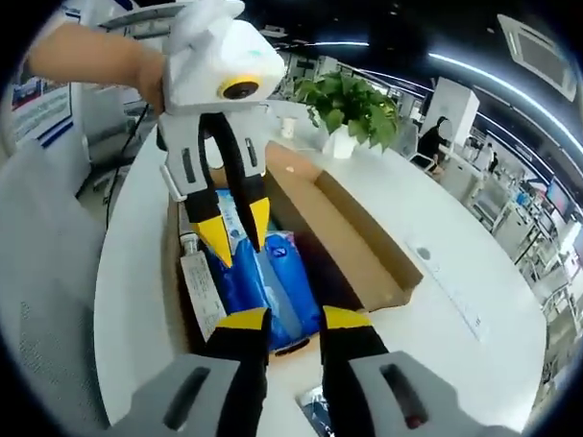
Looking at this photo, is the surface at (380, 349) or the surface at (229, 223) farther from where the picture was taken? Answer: surface at (229, 223)
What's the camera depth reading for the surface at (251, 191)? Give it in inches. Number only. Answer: 6.5
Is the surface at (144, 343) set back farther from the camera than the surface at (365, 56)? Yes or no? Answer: No.
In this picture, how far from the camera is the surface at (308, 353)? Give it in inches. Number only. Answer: 7.7
